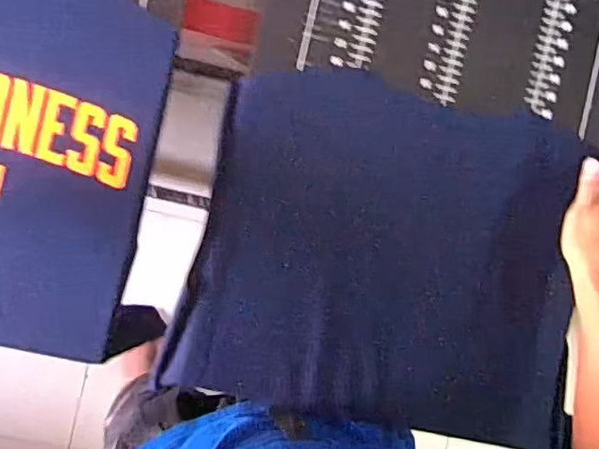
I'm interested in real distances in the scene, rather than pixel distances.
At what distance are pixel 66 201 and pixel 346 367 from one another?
338 millimetres

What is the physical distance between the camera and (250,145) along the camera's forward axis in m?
0.632

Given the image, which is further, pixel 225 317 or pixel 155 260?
pixel 155 260

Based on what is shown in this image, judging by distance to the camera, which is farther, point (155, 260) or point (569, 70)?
point (155, 260)

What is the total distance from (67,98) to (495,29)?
464mm

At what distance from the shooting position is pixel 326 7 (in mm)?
641

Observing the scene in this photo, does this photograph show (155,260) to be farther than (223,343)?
Yes

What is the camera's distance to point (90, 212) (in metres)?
0.628

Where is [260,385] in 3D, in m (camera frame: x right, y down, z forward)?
(-0.042, 0.176, 0.646)

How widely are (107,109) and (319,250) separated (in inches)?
10.48

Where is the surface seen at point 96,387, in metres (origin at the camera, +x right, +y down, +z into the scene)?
(-0.526, 0.428, 1.581)

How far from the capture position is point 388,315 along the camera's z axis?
2.098 ft

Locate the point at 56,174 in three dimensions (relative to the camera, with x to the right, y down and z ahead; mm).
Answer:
(-248, -51, 632)

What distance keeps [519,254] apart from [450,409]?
7.36 inches

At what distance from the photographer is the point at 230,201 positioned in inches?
24.90

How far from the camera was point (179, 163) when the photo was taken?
4.529 feet

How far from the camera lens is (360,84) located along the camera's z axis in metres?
0.642

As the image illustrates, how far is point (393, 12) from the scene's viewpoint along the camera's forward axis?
64.0 centimetres

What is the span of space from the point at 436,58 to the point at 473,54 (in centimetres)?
4.3

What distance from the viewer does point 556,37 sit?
0.641 meters

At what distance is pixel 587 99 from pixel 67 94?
56.4cm
